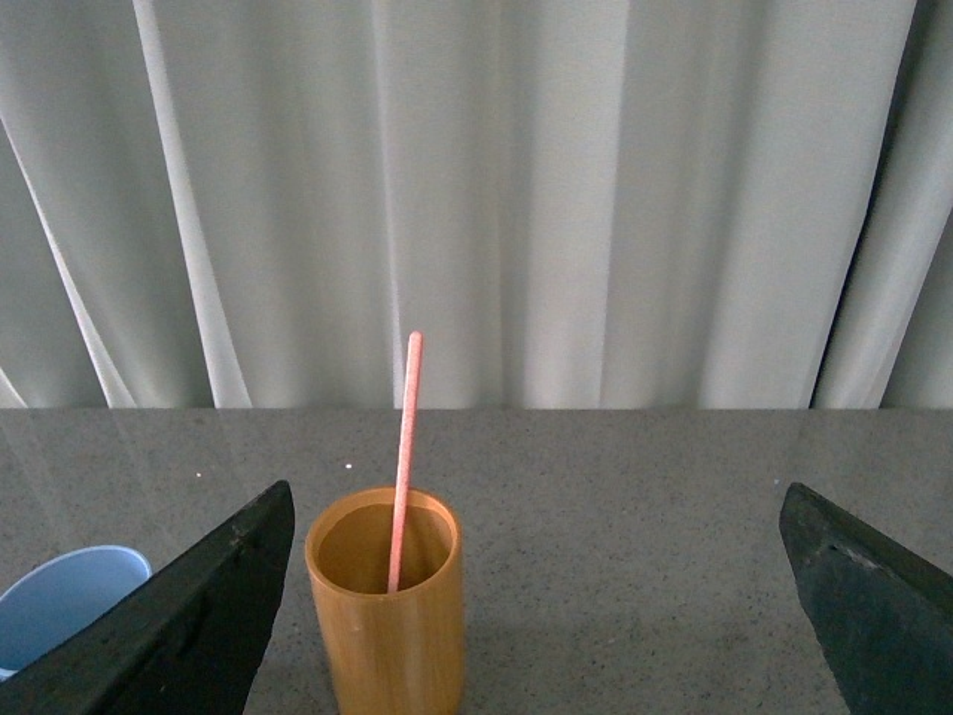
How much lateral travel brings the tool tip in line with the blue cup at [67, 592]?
left: 23.7 cm
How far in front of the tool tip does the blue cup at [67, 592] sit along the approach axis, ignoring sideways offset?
14.3 cm
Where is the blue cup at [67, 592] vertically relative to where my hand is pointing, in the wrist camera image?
down: 20.4 cm
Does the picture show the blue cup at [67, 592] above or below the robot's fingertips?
below
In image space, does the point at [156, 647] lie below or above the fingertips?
below
